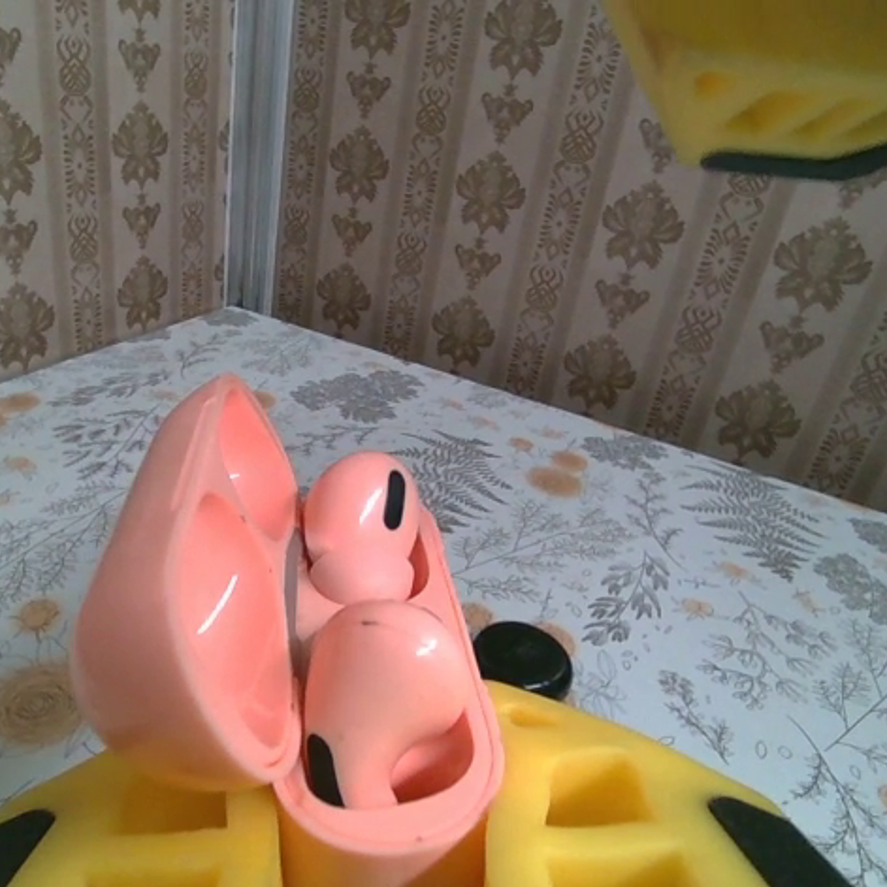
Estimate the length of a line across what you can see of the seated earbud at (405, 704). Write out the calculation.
Real size ≈ 1.4 cm
Edge pixels: (304, 704), (464, 704)
Apparent size = 464 − 304 = 160 px
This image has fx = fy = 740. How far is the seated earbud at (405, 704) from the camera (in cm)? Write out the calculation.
Depth = focal length × real size / apparent size = 740 × 1.4 / 160 = 6.5 cm
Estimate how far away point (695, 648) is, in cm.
39.1
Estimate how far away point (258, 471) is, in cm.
9.2
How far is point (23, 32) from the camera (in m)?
0.527
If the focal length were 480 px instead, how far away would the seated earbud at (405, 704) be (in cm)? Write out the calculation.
Depth = focal length × real size / apparent size = 480 × 1.4 / 160 = 4.2 cm
